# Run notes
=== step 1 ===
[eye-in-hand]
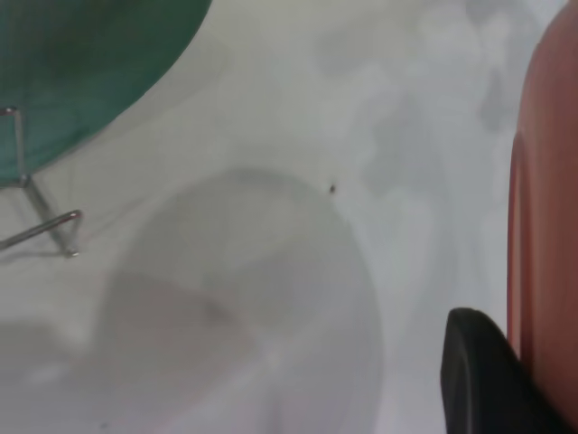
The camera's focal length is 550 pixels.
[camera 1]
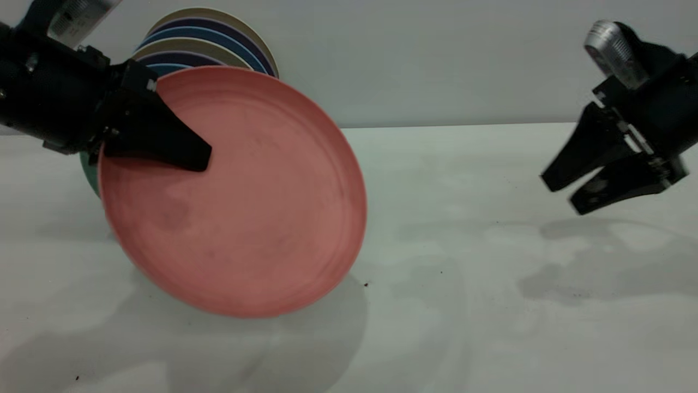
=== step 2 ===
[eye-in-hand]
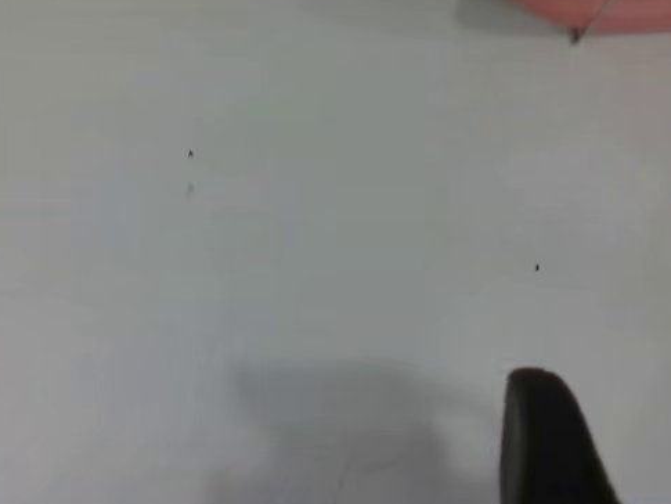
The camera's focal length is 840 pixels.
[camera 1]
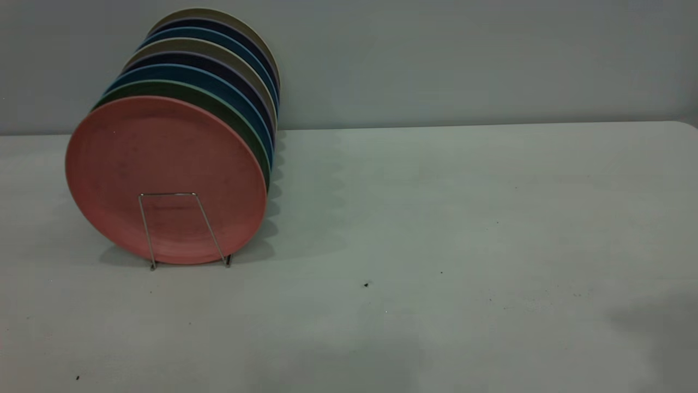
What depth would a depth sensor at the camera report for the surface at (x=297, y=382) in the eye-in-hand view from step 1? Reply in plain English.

Estimated at 30.0 cm.

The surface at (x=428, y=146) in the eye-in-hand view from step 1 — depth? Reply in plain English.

The surface at (x=428, y=146) in the eye-in-hand view from step 1 sits about 38.4 cm away.

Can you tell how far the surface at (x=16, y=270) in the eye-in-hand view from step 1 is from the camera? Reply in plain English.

Around 24.7 cm.

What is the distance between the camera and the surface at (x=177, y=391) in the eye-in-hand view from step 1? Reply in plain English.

About 26.9 cm from the camera.

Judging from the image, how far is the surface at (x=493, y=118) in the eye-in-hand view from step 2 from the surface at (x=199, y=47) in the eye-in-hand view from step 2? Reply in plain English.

That's roughly 18.4 cm.

